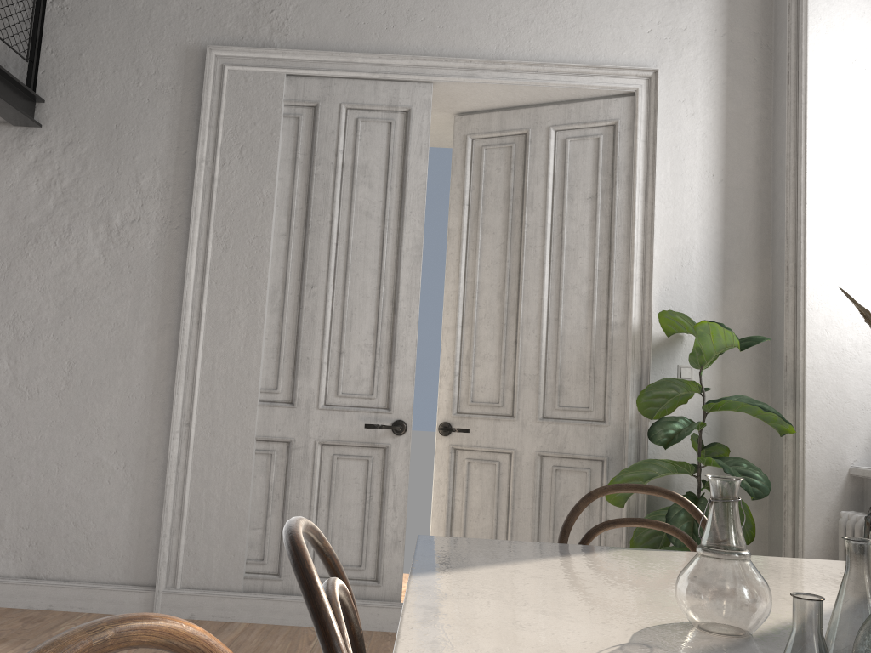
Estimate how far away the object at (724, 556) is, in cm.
110.5
